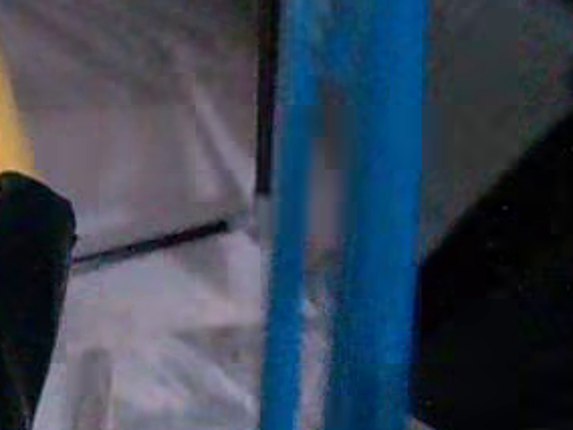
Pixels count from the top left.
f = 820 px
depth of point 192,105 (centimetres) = 100.3
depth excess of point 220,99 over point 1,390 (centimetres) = 94.2
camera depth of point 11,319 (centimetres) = 7.9
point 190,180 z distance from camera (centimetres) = 93.8
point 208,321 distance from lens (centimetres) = 85.3
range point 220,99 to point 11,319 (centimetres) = 95.4
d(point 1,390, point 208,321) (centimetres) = 78.5
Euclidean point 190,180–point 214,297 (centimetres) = 14.9
